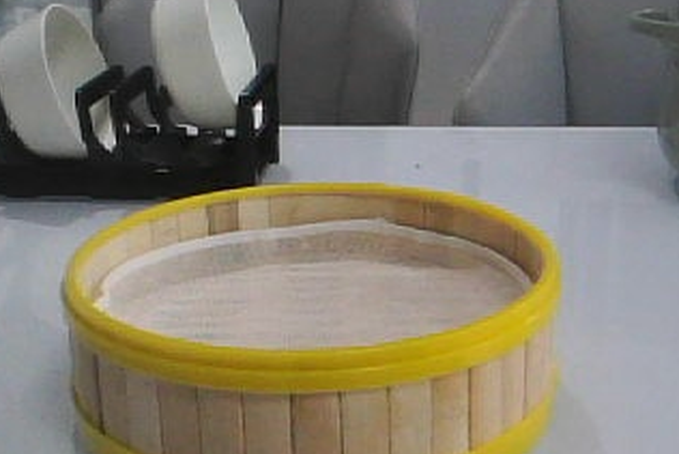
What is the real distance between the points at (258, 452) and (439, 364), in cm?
7.4
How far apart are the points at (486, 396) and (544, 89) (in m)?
0.714
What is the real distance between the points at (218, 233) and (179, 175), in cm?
20.9
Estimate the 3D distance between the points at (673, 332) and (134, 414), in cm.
29.4
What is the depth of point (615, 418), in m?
0.477
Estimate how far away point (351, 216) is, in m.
0.576
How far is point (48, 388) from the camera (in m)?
0.506
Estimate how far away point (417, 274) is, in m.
0.556
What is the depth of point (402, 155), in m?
0.899
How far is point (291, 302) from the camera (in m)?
0.523
